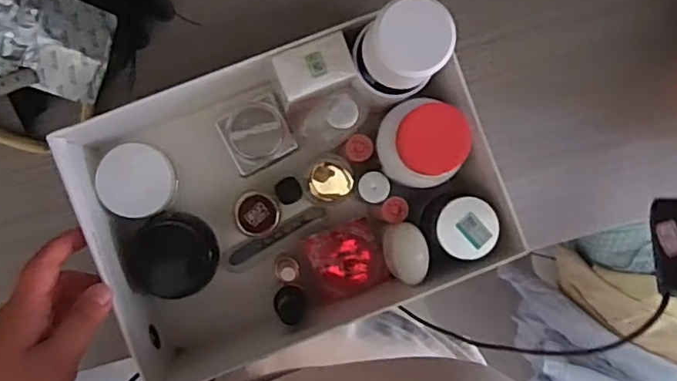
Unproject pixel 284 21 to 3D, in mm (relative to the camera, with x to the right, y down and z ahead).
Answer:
(-55, -165, 567)

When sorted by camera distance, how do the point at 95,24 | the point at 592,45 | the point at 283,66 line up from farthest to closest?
the point at 592,45 → the point at 95,24 → the point at 283,66

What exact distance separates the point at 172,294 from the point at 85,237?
10.6 centimetres

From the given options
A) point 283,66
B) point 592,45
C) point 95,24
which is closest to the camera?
point 283,66

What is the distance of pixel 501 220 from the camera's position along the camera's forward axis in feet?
1.44

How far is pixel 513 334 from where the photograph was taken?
3.820ft

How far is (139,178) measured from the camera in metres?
0.44

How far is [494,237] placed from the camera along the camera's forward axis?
0.44 metres

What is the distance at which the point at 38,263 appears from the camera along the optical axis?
0.37 m

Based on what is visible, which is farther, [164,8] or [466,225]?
[164,8]

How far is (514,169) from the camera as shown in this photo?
58.8 cm

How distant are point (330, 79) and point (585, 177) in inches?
11.65

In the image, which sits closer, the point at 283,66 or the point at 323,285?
the point at 283,66

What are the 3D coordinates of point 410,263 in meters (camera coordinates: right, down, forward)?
(0.052, 0.054, 0.437)

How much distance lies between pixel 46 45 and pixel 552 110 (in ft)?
1.50

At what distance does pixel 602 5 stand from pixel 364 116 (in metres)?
0.27

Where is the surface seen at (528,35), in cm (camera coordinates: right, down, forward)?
(17.9, -14.7, 57.7)

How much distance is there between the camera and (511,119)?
587 mm

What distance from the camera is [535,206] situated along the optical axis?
0.58 metres

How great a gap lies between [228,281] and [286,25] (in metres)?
0.25

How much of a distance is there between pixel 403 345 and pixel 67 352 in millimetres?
298

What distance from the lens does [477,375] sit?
31.4 cm

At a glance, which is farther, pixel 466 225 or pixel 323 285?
pixel 323 285
